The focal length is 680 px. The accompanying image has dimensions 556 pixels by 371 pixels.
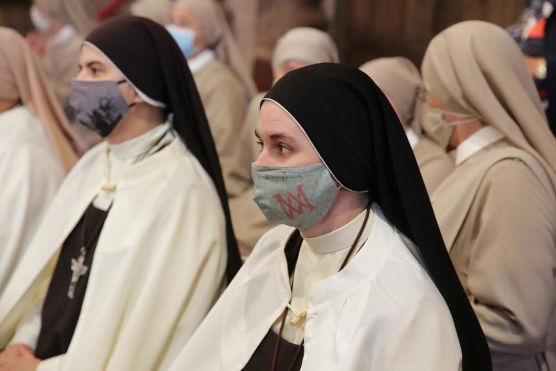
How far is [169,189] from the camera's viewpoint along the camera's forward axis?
113 inches

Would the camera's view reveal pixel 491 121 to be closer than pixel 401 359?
No

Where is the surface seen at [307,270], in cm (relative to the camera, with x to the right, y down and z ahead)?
(10, 28, 224)

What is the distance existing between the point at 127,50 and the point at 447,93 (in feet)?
4.66

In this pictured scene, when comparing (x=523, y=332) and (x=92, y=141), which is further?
(x=92, y=141)

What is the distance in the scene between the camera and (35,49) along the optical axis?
7.08m

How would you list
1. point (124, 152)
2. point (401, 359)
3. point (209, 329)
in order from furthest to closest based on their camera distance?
point (124, 152)
point (209, 329)
point (401, 359)

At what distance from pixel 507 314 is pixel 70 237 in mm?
1989

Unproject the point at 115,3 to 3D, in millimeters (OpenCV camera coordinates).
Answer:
(-2007, -2251, 8406)

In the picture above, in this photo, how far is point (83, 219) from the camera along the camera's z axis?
10.5 ft

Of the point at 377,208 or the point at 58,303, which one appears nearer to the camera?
the point at 377,208

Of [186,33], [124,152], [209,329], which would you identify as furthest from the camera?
[186,33]

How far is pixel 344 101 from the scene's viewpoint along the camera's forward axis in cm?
200

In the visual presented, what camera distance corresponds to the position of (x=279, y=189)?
2080 mm

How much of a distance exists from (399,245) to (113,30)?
1.70 metres

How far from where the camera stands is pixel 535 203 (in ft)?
8.60

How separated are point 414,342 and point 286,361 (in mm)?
460

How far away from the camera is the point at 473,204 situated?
109 inches

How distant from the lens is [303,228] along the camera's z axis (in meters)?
2.14

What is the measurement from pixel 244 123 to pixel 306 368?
3.39 m

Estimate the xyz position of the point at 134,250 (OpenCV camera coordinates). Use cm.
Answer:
(-59, 27, 280)

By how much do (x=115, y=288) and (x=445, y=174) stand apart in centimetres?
165

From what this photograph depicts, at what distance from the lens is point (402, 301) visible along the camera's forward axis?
6.35 feet
